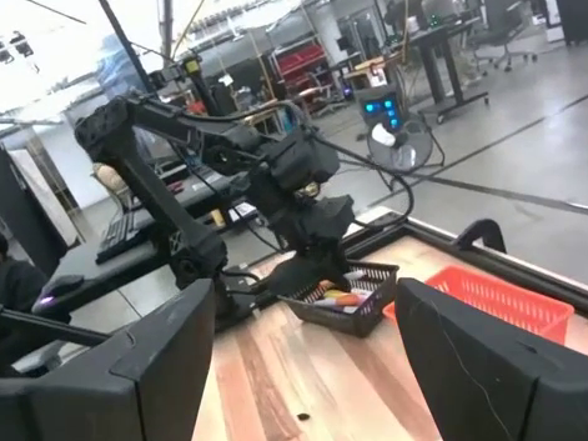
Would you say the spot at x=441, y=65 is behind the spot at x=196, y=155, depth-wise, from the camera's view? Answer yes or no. Yes.
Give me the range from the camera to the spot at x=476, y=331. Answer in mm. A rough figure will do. 76 mm.
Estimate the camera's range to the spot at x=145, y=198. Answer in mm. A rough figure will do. 634 mm.
